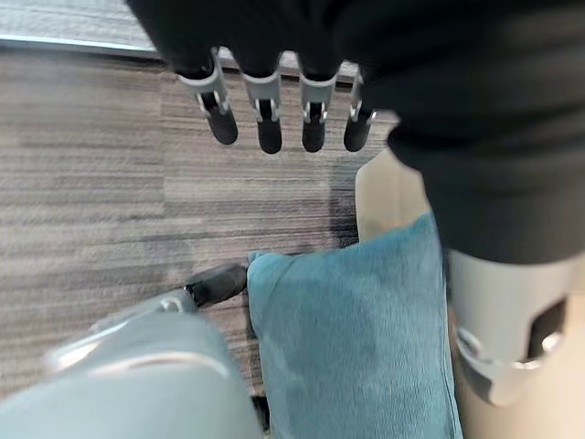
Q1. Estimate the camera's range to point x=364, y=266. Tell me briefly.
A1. Point x=364, y=266 has a depth from the camera of 0.339 m.

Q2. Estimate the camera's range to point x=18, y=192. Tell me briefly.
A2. Point x=18, y=192 has a depth from the camera of 0.498 m.

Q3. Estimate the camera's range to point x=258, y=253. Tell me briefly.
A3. Point x=258, y=253 has a depth from the camera of 0.588 m.

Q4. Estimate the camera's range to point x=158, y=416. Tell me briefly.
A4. Point x=158, y=416 has a depth from the camera of 0.132 m.

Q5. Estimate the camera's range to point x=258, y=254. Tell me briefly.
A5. Point x=258, y=254 has a depth from the camera of 0.586 m.

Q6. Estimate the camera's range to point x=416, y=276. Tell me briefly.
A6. Point x=416, y=276 has a depth from the camera of 0.301 m.

